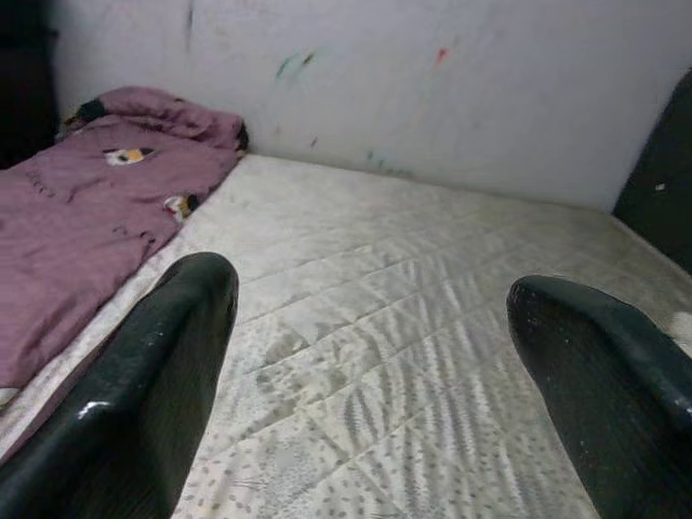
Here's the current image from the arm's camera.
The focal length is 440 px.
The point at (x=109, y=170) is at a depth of 105.4 cm.
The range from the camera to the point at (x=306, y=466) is 50.8 cm.
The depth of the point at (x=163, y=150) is 120.6 cm.
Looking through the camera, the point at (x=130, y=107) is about 129.3 cm away.
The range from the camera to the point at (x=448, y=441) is 56.9 cm.
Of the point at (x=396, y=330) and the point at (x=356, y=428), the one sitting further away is the point at (x=396, y=330).
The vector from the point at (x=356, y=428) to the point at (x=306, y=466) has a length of 8.5 cm.
